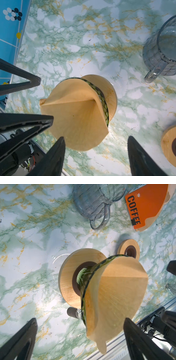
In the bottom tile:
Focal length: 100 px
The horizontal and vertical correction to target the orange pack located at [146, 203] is 198mm to the right and 109mm up.
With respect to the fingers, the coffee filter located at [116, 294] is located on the right.
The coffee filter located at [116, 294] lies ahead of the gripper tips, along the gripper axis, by 54mm.
